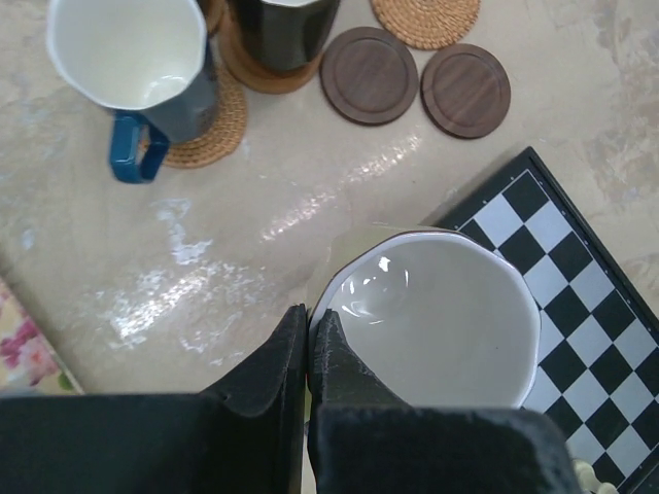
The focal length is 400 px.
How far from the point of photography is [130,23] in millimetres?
233

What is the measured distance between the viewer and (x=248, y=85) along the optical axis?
34.3 centimetres

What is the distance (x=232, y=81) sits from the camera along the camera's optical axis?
1.115 feet

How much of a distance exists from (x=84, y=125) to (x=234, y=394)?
34.0cm

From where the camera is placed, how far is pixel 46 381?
1.021 ft

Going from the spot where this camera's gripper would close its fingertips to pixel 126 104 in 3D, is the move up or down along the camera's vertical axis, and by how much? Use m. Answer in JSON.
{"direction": "up", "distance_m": 0.104}

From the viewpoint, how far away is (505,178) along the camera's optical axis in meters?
0.36

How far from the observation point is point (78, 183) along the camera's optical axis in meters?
0.32

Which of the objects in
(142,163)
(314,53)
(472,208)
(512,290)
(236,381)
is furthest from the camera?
(472,208)

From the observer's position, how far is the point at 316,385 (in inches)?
3.18

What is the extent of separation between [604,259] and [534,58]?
208mm

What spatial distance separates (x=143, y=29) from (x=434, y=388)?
253 millimetres

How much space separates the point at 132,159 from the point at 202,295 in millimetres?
142

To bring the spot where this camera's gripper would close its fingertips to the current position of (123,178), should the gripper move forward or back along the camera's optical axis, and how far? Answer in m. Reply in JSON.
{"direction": "forward", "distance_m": 0.088}

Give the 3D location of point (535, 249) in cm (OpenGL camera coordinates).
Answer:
(18.2, 0.1, -36.5)

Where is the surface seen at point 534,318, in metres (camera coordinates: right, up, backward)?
(0.070, -0.024, -0.141)

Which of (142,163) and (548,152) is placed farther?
(548,152)

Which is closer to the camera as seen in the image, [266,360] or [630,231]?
[266,360]

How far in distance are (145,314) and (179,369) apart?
54mm

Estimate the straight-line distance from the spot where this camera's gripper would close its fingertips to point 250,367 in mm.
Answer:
61

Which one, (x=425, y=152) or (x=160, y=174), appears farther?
(x=425, y=152)

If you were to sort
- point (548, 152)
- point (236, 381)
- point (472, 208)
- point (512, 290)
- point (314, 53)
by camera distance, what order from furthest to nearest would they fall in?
1. point (548, 152)
2. point (472, 208)
3. point (314, 53)
4. point (512, 290)
5. point (236, 381)

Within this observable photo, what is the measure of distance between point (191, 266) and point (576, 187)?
1.221 feet

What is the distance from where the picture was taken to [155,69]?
245 millimetres

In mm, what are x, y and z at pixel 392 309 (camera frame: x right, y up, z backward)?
(25, -27, -181)

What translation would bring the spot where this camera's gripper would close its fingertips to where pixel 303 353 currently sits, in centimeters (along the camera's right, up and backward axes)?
(0.0, -0.2, 4.7)

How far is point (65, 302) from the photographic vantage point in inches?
12.56
